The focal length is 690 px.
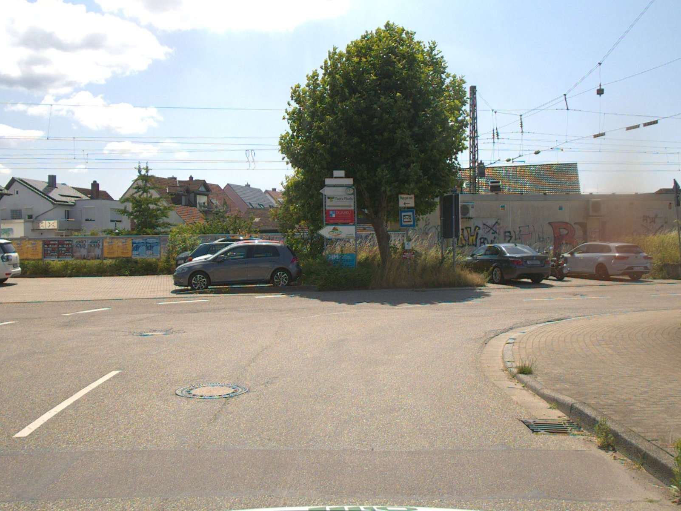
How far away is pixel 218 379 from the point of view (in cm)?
812

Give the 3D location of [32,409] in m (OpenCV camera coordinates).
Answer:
(-3.04, 1.45, 6.73)

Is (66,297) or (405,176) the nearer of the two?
(66,297)

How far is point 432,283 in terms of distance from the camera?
2379 centimetres

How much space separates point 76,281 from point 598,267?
20.8 m

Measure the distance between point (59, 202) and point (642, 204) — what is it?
193 feet

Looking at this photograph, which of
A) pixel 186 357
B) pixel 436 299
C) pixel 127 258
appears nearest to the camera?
pixel 186 357

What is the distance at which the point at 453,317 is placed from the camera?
619 inches

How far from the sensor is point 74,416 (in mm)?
6408

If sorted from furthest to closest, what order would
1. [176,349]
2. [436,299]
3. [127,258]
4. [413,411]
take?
1. [127,258]
2. [436,299]
3. [176,349]
4. [413,411]

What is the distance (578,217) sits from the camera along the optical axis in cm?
3339

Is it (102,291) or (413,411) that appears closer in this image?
(413,411)

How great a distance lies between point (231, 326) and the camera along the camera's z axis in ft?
45.3

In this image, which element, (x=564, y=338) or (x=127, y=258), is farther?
(x=127, y=258)

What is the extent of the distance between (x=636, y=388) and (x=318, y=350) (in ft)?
15.4

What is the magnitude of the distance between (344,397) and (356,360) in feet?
7.90

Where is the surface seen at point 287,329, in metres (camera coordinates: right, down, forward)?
(-1.02, 1.36, 13.32)

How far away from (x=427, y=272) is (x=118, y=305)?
1073 centimetres

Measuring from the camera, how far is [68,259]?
3054 centimetres

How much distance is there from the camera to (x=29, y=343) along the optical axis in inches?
460

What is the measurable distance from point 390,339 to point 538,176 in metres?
66.0

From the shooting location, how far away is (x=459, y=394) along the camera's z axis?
24.0ft

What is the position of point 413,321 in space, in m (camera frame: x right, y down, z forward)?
(1.56, 1.35, 14.71)
